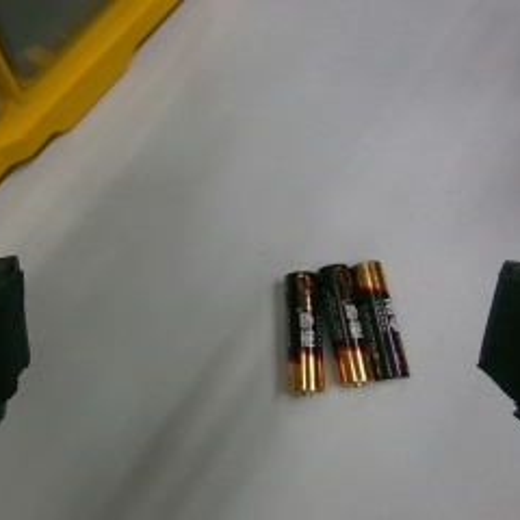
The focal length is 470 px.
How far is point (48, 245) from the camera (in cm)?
21.0
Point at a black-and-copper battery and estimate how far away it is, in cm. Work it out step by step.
Location: (304, 287)
Edges: (302, 271), (307, 392)
Apparent span = √((307 - 302)² + (392 - 271)²) = 121 px
Physical span ≈ 4.8 cm
Distance from the camera = focal length × physical span / apparent span = 470 × 4.8 / 121 = 18.6 cm
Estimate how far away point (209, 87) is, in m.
0.242
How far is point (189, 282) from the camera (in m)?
0.206
